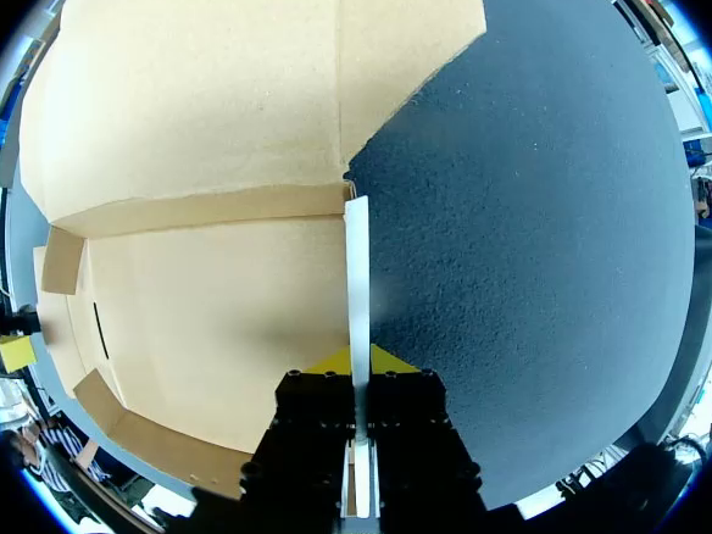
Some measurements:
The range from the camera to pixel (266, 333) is 10.9 centimeters.
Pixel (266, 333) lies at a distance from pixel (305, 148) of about 8.3 centimeters.
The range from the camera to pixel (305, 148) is 9.7 centimeters.
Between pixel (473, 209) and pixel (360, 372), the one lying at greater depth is pixel (473, 209).
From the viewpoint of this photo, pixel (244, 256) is 10.4 centimeters away.
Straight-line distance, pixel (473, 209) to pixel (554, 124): 7.8 centimeters.
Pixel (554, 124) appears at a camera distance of 9.2 centimeters.
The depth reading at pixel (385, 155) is 9.7 centimeters.
